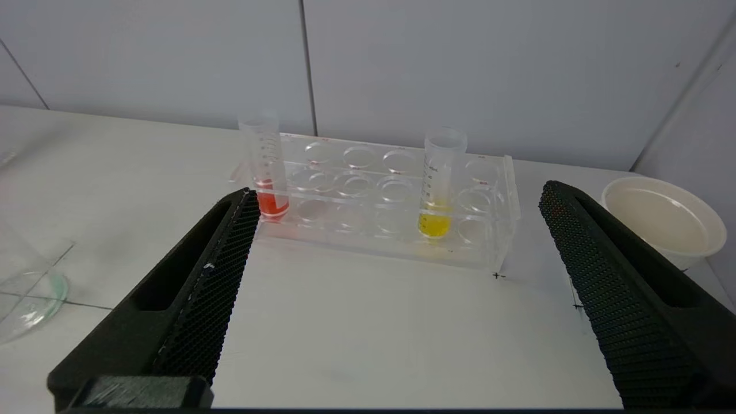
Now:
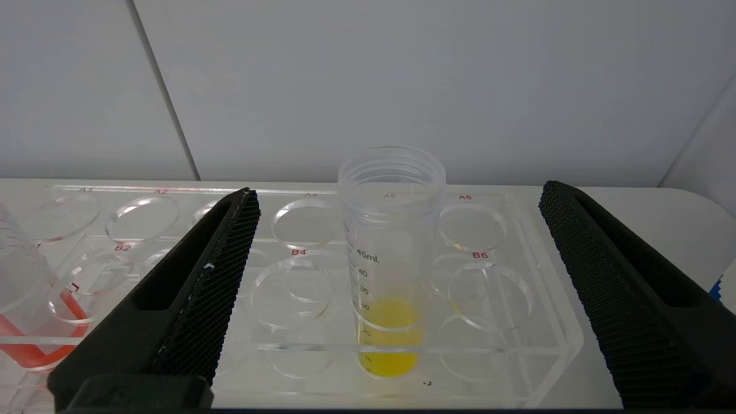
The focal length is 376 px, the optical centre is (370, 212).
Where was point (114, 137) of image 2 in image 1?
[272, 106]
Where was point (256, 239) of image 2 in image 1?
[359, 174]
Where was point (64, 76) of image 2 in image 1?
[254, 68]
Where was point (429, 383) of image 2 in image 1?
[451, 251]
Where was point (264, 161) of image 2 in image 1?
[361, 129]
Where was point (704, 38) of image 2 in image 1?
[655, 74]
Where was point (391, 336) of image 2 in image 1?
[437, 210]
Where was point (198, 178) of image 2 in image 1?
[316, 136]
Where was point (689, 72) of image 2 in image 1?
[647, 95]
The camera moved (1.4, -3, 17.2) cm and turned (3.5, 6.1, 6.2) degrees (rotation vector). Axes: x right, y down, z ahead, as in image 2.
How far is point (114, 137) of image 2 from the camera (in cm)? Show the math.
In image 1: (272, 106)
Lens distortion: small
With the camera's turn undone = (272, 106) rotated by (-3.5, -6.1, -6.2) degrees = (220, 141)
Shift in x = 220 - 114 = 106 px
Pixels from centre = 220 - 370 = -150 px
Depth = (focal length * move right - pixels from centre * move ahead) / shift = (376 * 1.4 - (-150) * 17.2) / 106 = (526.4 - (-2580)) / 106 = 3106.4 / 106 = 29.3 cm
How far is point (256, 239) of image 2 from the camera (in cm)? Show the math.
In image 1: (359, 174)
Lens distortion: small
With the camera's turn undone = (359, 174) rotated by (-3.5, -6.1, -6.2) degrees = (316, 200)
Shift in x = 316 - 256 = 60 px
Pixels from centre = 316 - 370 = -54 px
Depth = (focal length * move right - pixels from centre * move ahead) / shift = (376 * 1.4 - (-54) * 17.2) / 60 = (526.4 - (-928.8)) / 60 = 1455.2 / 60 = 24.3 cm
